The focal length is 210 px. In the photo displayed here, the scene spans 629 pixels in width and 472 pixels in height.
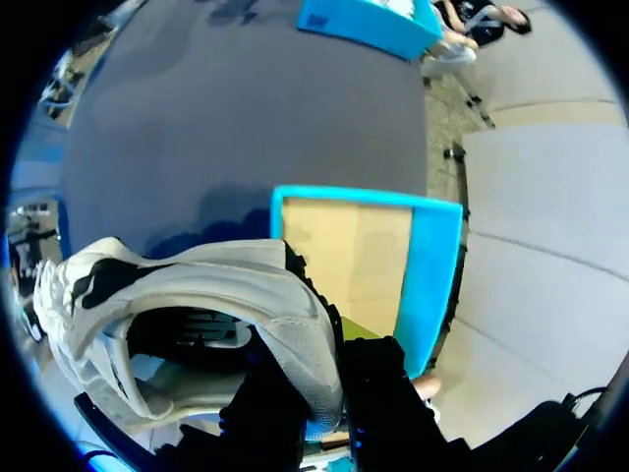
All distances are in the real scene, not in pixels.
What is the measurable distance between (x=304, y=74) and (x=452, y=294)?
6.608ft

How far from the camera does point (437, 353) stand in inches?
70.74

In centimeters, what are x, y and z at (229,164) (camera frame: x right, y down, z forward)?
(-16.9, -13.2, 31.0)

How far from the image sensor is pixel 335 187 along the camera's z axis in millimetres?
373

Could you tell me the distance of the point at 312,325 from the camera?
0.250 ft

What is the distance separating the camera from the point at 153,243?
11.32 inches

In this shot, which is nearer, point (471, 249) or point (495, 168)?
point (495, 168)

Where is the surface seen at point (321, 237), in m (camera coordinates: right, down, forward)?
(-0.011, -0.008, 0.378)

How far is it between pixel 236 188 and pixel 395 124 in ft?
1.152

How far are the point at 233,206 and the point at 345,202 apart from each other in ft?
0.662

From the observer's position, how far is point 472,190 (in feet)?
4.354

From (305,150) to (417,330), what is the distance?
435mm

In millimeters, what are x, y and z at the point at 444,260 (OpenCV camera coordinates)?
(214, 33, 337)

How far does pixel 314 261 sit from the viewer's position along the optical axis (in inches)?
15.06

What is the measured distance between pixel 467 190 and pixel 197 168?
1955 millimetres

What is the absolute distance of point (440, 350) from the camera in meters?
1.764

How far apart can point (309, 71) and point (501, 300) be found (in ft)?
5.790

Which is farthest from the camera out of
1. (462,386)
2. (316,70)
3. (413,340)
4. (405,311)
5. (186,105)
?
(462,386)

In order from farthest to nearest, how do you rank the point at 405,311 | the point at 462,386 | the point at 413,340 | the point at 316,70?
1. the point at 462,386
2. the point at 405,311
3. the point at 413,340
4. the point at 316,70

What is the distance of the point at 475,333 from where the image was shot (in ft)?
4.419

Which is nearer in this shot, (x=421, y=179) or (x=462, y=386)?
(x=421, y=179)

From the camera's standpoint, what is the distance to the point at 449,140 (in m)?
1.369
